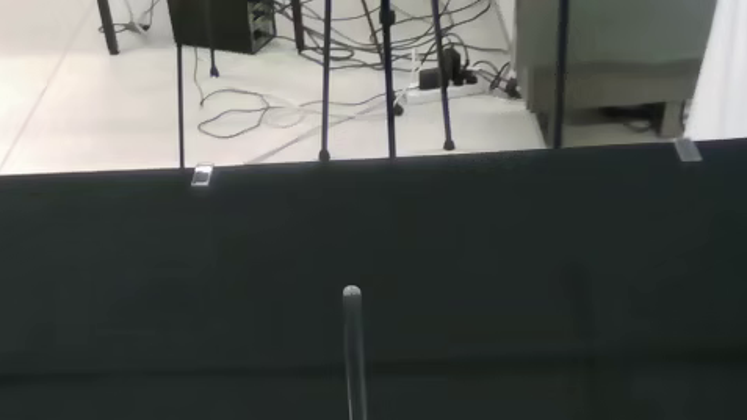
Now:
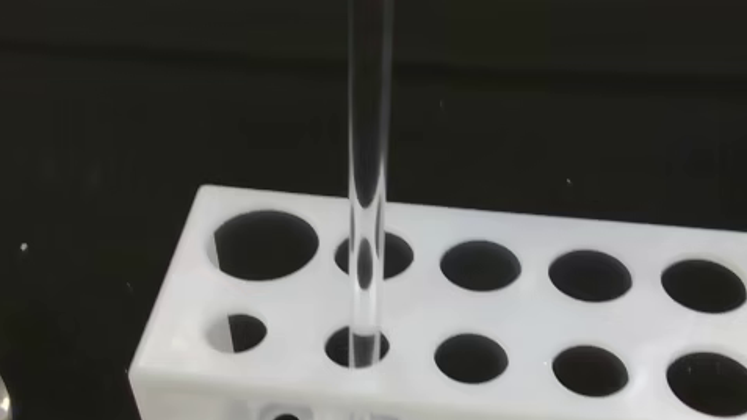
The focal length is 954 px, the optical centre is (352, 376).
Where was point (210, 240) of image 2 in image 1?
out of view
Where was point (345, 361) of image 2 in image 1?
out of view
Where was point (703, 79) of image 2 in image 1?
[535, 354]
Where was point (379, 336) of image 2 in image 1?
out of view
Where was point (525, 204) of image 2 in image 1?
out of view
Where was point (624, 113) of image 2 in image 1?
[490, 381]
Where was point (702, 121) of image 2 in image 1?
[536, 382]
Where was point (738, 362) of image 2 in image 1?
out of view
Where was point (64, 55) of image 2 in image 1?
[149, 377]
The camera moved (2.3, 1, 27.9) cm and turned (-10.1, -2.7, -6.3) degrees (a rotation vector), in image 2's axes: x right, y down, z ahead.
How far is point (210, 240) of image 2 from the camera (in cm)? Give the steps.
In image 1: out of view, so can't triangulate
Depth by eye ≈ 26.2 cm
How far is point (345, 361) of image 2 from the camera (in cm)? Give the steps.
In image 1: out of view, so can't triangulate
Depth by eye ≈ 23.9 cm
